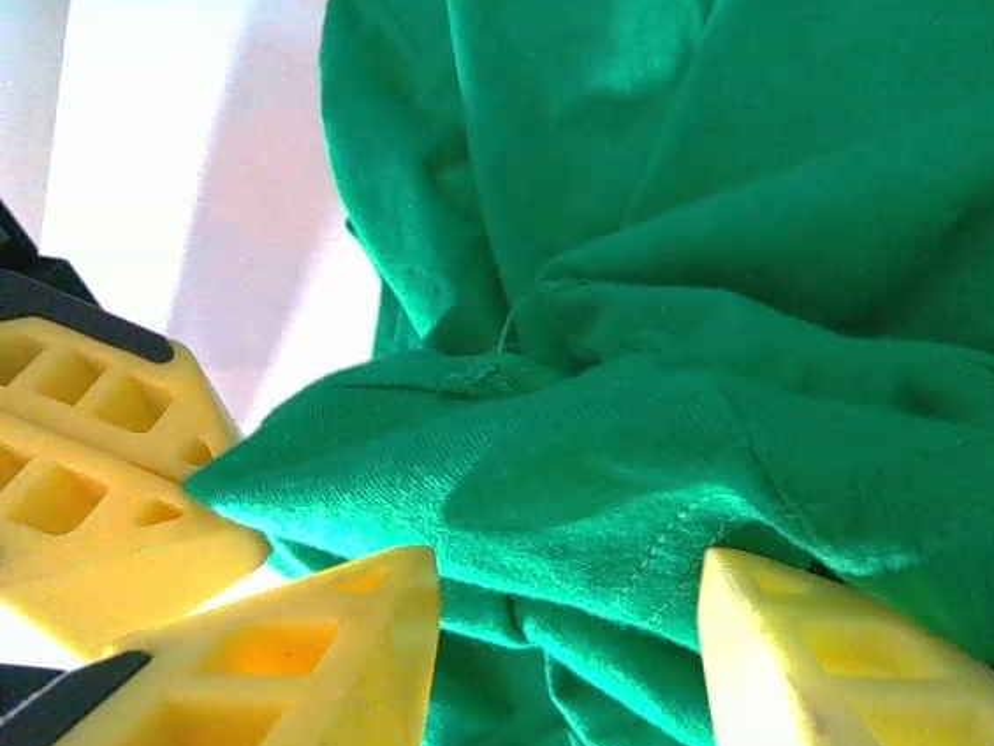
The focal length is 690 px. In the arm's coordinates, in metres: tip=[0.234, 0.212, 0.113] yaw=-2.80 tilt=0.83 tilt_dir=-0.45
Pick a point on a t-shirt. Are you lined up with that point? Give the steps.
T-shirt: at (704, 440)
Going straight down, the gripper lands at: (592, 573)
Gap right in the image ≈ 0.019 m
Gap up in the image ≈ 0.020 m
Image right, in the arm's axes = (cos(yaw), sin(yaw)) = (cos(-2.80), sin(-2.80)) = (-0.942, -0.335)
Image up, in the arm's axes = (-sin(yaw), cos(yaw)) = (0.335, -0.942)
Move = gap right × image right + gap up × image up = 0.019 × (-0.942, -0.335) + 0.020 × (0.335, -0.942) = (-0.011, -0.025) m
Goal = tip + move = (0.234, 0.212) + (-0.011, -0.025) = (0.223, 0.187) m
Length of the move = √((-0.011)² + (-0.025)²) = 0.027 m
Lined up (within 0.02 m)? 0.027 ≥ 0.02, so no
